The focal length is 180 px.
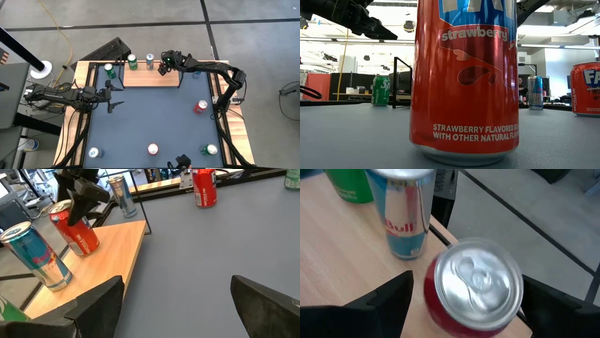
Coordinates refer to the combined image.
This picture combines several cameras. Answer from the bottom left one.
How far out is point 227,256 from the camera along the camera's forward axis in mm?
388

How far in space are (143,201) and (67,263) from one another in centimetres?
42.0

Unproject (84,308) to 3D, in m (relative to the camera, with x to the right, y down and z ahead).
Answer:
(-0.024, 0.020, 0.068)

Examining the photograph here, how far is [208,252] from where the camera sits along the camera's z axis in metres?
0.415

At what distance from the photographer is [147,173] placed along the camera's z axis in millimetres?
2909

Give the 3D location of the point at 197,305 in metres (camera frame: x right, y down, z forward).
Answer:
(0.084, 0.091, 0.319)

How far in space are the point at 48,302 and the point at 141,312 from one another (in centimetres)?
18.1

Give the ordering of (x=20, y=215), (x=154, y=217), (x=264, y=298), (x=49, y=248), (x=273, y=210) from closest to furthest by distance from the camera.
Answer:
(x=264, y=298), (x=49, y=248), (x=273, y=210), (x=154, y=217), (x=20, y=215)

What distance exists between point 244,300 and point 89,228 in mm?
400

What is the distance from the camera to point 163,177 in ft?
8.939

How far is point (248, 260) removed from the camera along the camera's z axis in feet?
1.187

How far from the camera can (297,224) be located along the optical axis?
1.303 feet

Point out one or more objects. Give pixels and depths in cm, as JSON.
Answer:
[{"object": "red can", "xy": [75, 228], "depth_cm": 40.5}]

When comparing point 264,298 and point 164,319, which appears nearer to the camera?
point 264,298

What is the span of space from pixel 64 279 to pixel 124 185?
360 mm

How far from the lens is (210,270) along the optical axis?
371mm

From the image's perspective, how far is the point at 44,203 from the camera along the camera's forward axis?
12.866 ft

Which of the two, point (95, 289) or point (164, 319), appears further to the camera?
point (164, 319)
